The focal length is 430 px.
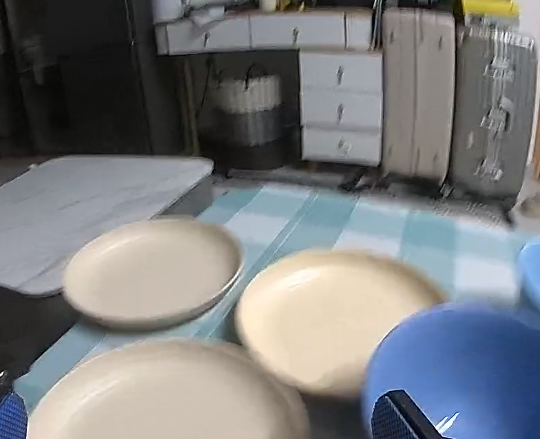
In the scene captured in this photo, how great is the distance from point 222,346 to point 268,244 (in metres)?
0.199

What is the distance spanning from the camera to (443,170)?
66.10 inches

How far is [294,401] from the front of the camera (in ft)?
0.897

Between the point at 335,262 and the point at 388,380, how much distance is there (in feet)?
0.700

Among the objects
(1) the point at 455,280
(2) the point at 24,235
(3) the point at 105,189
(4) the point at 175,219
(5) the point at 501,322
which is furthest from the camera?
(3) the point at 105,189

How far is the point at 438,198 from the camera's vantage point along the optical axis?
5.526 ft

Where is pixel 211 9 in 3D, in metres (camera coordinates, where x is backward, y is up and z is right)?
(-1.667, 0.916, -0.217)

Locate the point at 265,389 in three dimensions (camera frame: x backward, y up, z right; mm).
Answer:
(-293, -123, -1)

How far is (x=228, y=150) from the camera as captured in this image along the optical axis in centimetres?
196.5

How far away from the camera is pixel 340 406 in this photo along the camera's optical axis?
0.290m

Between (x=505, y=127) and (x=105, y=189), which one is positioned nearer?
(x=105, y=189)

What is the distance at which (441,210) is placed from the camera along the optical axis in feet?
5.232

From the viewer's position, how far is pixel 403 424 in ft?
0.294

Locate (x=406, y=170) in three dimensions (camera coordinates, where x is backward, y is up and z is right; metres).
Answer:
(-1.739, 0.216, 0.584)

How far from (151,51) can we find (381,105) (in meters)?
1.078

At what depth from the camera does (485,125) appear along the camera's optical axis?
5.015ft

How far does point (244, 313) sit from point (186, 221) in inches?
7.43

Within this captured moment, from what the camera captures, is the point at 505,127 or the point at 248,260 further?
the point at 505,127

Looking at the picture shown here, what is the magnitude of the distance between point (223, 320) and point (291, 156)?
1.679 metres

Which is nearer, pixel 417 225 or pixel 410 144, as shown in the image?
pixel 417 225

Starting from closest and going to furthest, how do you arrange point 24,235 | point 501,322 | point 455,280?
point 501,322
point 455,280
point 24,235

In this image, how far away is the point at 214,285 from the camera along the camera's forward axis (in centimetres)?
43.0

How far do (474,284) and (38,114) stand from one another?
2.476 metres
